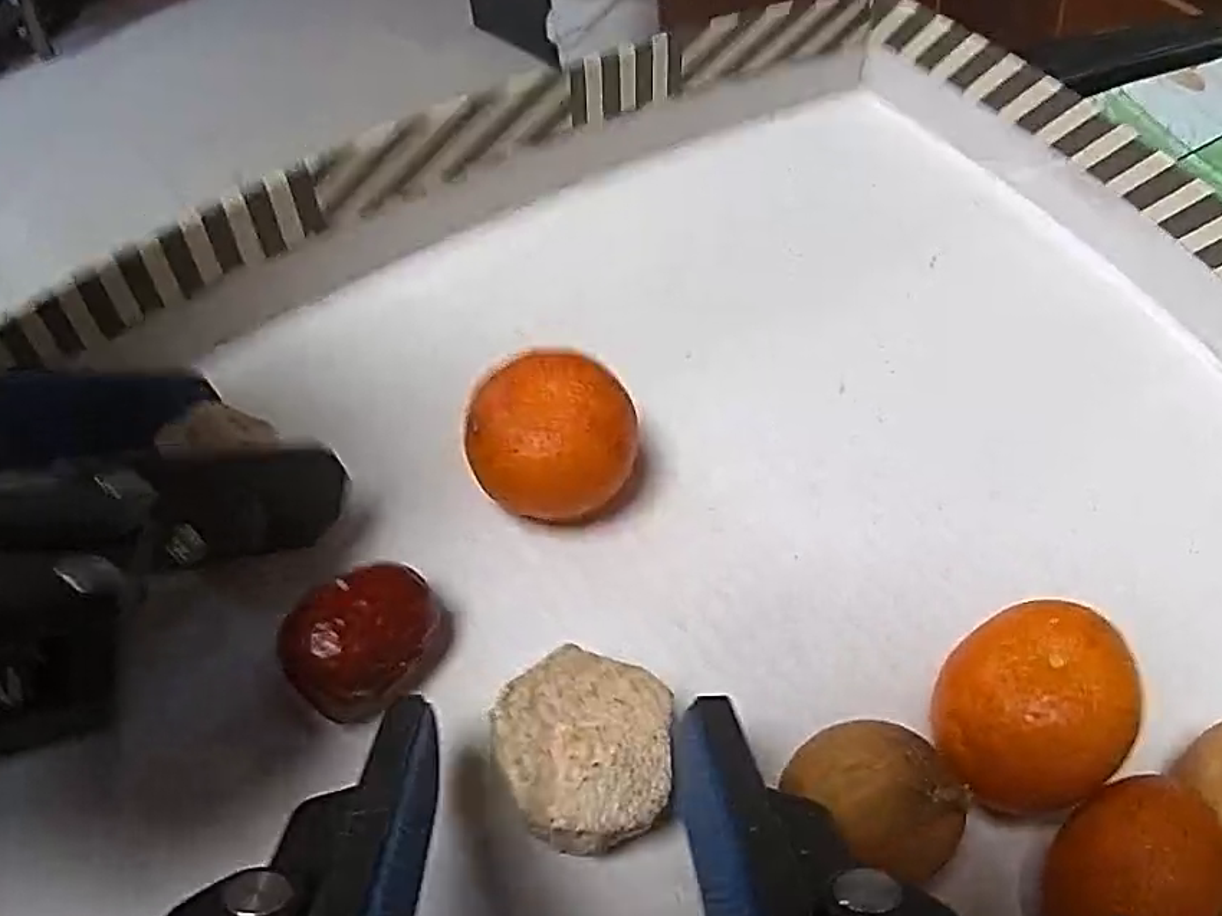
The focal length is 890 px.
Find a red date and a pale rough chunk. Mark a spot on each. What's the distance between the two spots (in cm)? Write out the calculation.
Red date: at (361, 639), depth ≈ 13.5 cm
Pale rough chunk: at (584, 747), depth ≈ 12.3 cm
Gap in the image plane ≈ 3.7 cm
Depth gap = 13.5 - 12.3 = 1.2 cm
Distance = sqrt(gap in the image plane^2 + depth gap^2) = sqrt(3.7^2 + 1.2^2) = 3.9 cm
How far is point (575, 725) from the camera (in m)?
0.12
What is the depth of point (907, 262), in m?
0.20
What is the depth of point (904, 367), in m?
0.18
